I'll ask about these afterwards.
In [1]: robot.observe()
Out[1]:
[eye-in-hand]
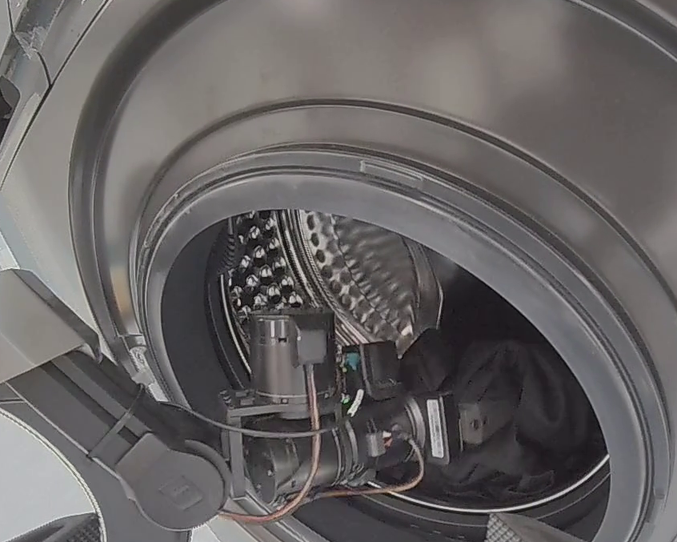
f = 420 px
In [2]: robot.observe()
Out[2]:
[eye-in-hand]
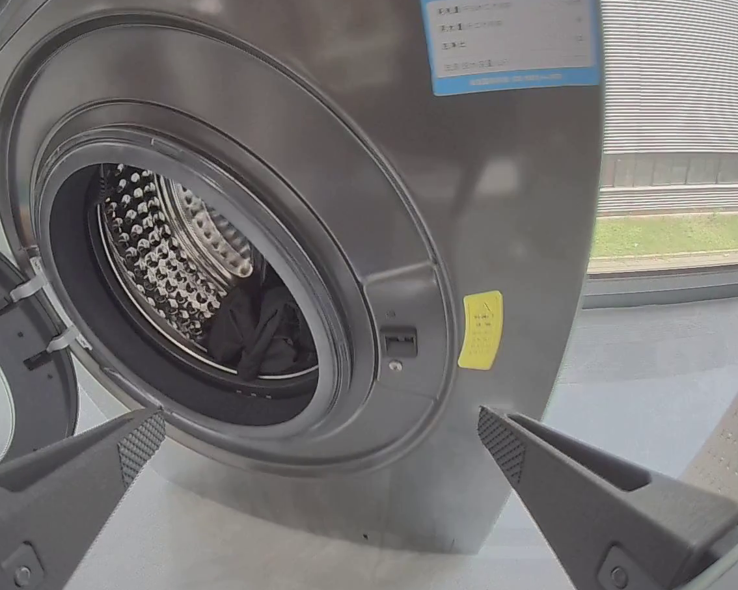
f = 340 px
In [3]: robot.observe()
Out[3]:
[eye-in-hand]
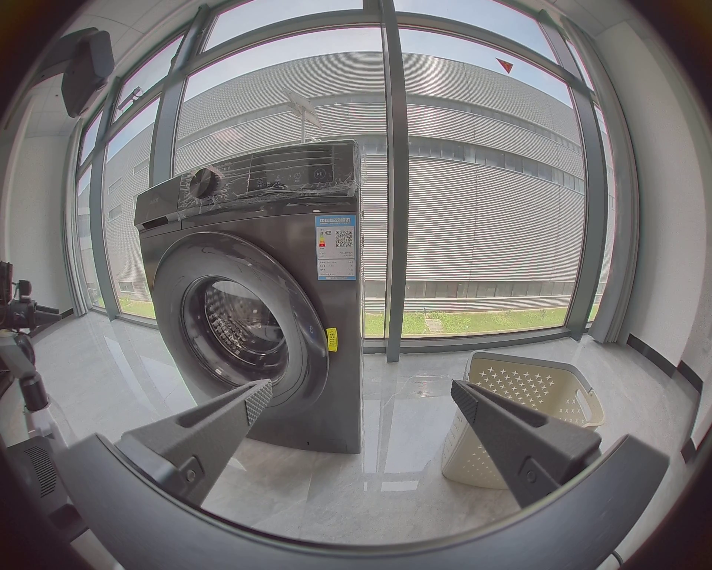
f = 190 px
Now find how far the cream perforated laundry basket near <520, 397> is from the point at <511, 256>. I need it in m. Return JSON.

{"estimate_m": 0.768}

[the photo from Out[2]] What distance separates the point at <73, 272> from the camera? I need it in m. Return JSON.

{"estimate_m": 0.267}

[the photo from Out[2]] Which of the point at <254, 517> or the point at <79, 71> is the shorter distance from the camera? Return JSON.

{"estimate": "point at <79, 71>"}

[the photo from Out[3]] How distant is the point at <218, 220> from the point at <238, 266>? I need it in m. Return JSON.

{"estimate_m": 0.096}

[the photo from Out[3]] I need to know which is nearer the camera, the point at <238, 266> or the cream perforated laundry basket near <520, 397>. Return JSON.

{"estimate": "point at <238, 266>"}

